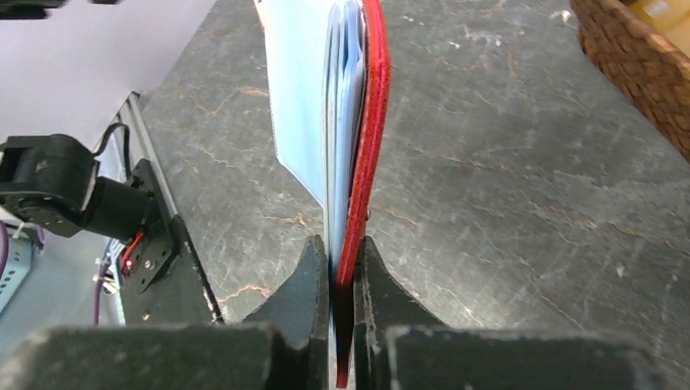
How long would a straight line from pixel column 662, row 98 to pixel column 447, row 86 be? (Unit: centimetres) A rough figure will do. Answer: 14 cm
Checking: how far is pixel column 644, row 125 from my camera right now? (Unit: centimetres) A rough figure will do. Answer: 22 cm
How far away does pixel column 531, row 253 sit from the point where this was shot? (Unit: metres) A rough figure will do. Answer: 0.23 m
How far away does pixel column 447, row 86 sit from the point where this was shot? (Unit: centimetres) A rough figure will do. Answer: 31 cm
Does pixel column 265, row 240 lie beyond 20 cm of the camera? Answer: yep
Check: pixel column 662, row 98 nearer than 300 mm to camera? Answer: yep
